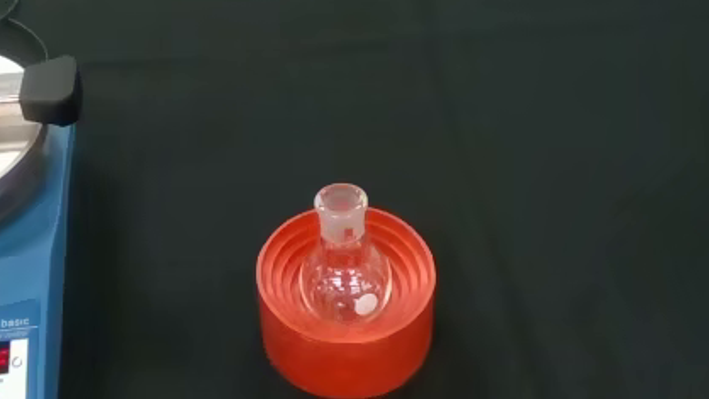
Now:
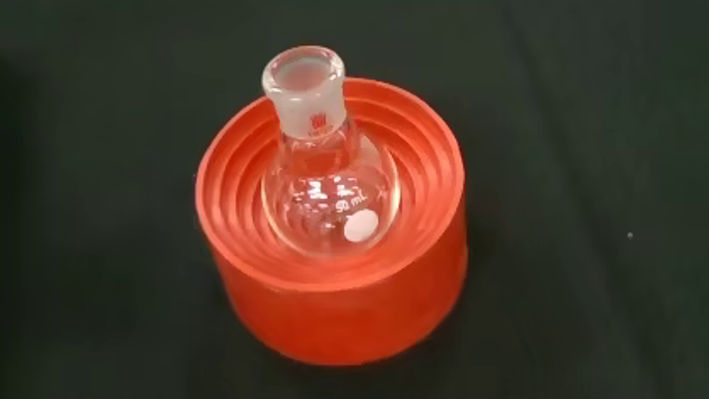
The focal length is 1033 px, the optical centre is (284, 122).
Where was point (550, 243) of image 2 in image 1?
[487, 333]
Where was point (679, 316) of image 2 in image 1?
[568, 387]
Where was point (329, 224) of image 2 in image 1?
[341, 304]
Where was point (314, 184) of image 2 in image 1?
[337, 273]
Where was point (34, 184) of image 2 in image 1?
[125, 259]
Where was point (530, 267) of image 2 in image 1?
[472, 347]
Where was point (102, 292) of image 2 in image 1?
[175, 338]
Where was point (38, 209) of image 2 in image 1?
[128, 277]
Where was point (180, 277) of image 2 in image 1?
[231, 333]
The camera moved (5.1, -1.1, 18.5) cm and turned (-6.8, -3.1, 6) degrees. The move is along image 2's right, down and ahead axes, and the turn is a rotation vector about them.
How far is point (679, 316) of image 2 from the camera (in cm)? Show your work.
Same point in image 1: (568, 387)
Lens distortion: small
Without the rotation = (568, 387) rotated by (6.8, 3.1, -6) degrees = (642, 230)
Disparity in y = 230 - 316 = -86 px
Pixels from centre = 230 - 122 = 108 px
Depth = (focal length * move down - pixels from centre * move ahead) / disparity = (1033 * (-1.1) - 108 * 18.5) / (-86) = (-1136.3 - 1998) / (-86) = -3134.3 / (-86) = 36.4 cm
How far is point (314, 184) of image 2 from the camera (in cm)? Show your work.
Same point in image 1: (337, 273)
Lens distortion: small
Without the rotation = (337, 273) rotated by (6.8, 3.1, -6) degrees = (401, 141)
Disparity in x = 401 - 314 = 87 px
Pixels from centre = 401 - 284 = 117 px
Depth = (focal length * move right - pixels from centre * move ahead) / disparity = (1033 * 5.1 - 117 * 18.5) / 87 = (5268.3 - 2164.5) / 87 = 3103.8 / 87 = 35.7 cm
